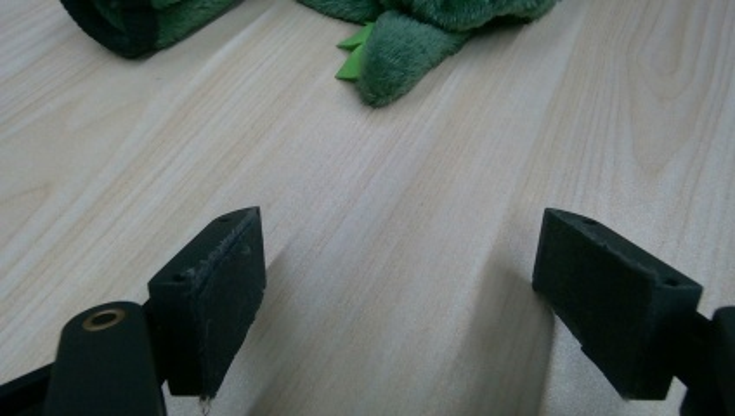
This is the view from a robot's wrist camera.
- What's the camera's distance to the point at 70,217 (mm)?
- 114 millimetres
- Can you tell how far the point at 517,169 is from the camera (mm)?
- 123 millimetres
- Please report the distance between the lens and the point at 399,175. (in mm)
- 122 millimetres
